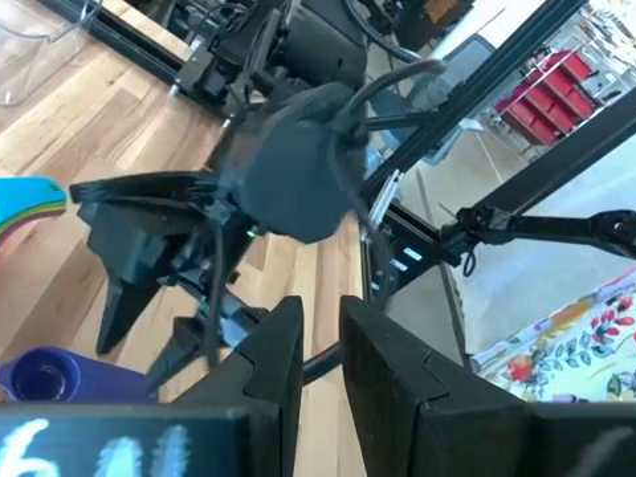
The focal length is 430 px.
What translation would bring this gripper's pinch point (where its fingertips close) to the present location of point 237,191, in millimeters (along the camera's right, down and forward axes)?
(-40, -42, 92)

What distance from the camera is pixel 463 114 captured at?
0.736 meters

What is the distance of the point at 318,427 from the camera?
1.611 feet

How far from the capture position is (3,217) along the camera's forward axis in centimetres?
33.0

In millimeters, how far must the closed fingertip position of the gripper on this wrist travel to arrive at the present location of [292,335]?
30

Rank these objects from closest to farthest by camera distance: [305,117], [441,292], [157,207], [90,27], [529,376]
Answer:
1. [305,117]
2. [157,207]
3. [90,27]
4. [529,376]
5. [441,292]

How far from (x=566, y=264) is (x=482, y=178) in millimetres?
2438

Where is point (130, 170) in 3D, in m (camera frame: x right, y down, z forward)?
(-0.248, -0.090, 0.549)

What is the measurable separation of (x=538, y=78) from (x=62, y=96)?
5.482 m

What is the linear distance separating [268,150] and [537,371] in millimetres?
2250

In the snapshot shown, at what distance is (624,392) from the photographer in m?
1.692

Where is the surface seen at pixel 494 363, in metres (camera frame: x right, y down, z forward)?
(0.931, 0.663, 2.332)

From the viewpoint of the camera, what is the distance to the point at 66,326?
37.9cm

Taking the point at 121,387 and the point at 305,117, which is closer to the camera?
the point at 305,117

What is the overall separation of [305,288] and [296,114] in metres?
0.446

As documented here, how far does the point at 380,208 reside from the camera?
2.729 feet

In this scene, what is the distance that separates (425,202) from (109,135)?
294.5 cm

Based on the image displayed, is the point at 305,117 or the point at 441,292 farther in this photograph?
the point at 441,292

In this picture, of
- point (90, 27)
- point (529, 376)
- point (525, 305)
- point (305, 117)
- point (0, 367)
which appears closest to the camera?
point (305, 117)

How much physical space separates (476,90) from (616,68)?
4974 mm

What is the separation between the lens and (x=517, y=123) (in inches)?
206.56

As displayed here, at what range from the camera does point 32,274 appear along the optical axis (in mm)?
388

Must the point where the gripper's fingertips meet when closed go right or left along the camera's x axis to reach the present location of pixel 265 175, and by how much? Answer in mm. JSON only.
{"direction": "left", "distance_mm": 27}

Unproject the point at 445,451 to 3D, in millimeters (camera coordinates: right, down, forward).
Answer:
(16, 26, 54)

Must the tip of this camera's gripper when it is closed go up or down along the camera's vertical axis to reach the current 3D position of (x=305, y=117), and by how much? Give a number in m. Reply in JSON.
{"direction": "up", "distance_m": 0.077}

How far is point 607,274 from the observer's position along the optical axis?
210.8 cm

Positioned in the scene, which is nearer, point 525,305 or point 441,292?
point 525,305
